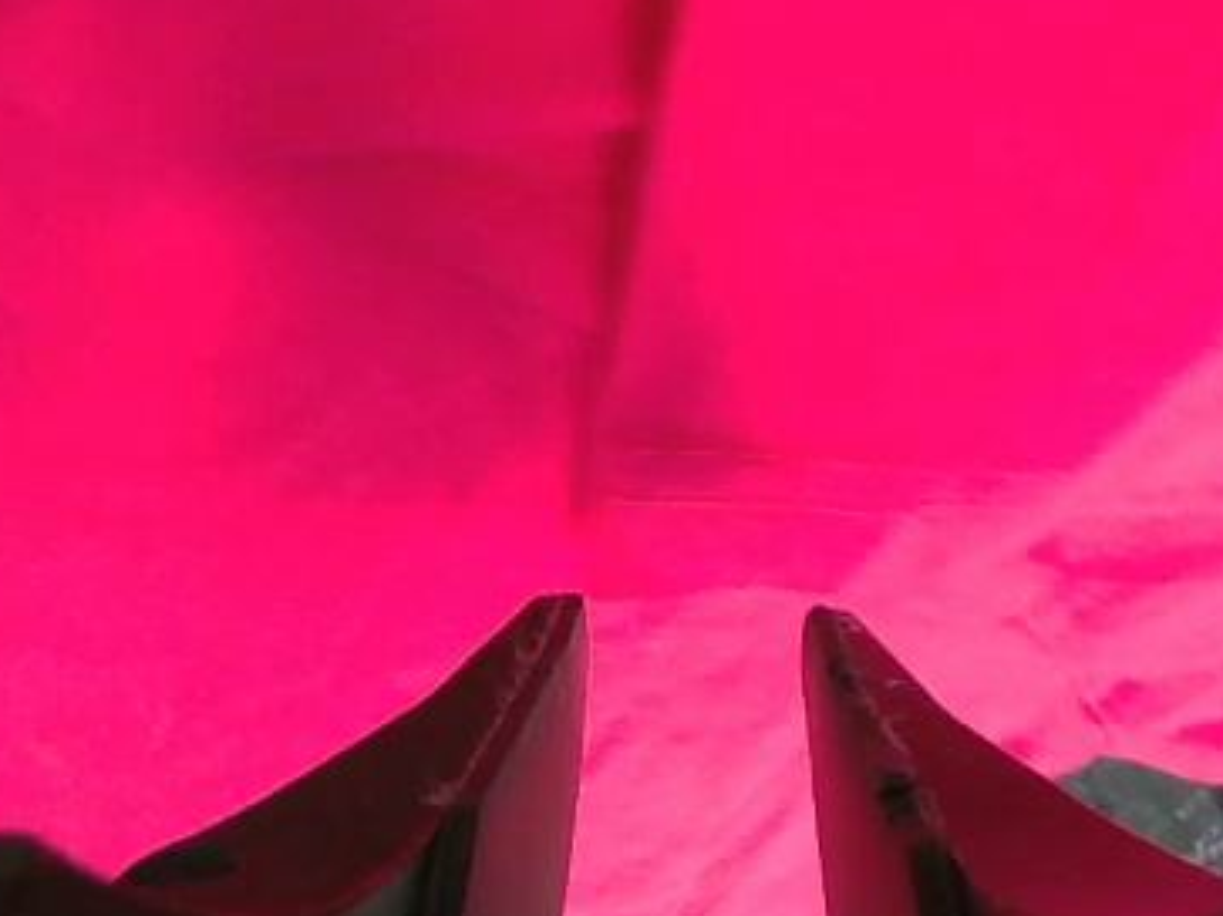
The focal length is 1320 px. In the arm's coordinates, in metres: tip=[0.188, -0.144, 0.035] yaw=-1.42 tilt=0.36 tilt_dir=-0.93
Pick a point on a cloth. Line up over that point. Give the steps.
Cloth: pixel (1083, 166)
Going straight down, the gripper lands at: (642, 519)
Error right in the image ≈ 0.053 m
Error up in the image ≈ 0.042 m
Image right, in the arm's axes = (cos(yaw), sin(yaw)) = (cos(-1.42), sin(-1.42)) = (0.150, -0.989)
Image up, in the arm's axes = (-sin(yaw), cos(yaw)) = (0.989, 0.150)
Move = error right · image right + error up · image up = 0.053 · (0.150, -0.989) + 0.042 · (0.989, 0.150) = (0.049, -0.046) m
New position = tip + move = (0.188, -0.144) + (0.049, -0.046) = (0.237, -0.190) m
Length of the move = √(0.049² + (-0.046)²) = 0.067 m
Already lined up (within 0.02 m)? 0.067 ≥ 0.02, so no
